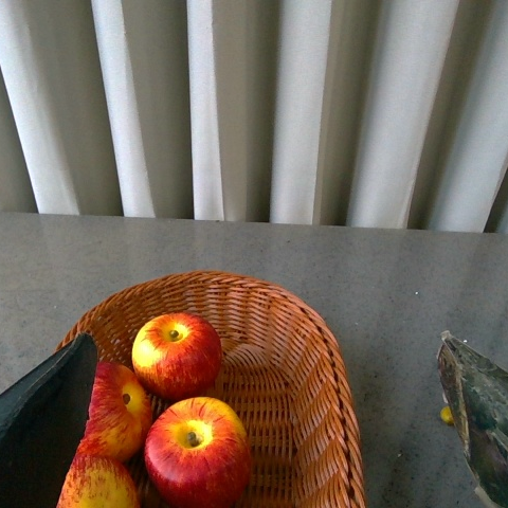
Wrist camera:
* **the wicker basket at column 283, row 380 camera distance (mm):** 387
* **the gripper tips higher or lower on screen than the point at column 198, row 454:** higher
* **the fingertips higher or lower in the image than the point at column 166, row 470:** higher
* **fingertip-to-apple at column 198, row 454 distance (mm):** 183
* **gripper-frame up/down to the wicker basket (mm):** down: 220
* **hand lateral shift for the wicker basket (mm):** right: 45
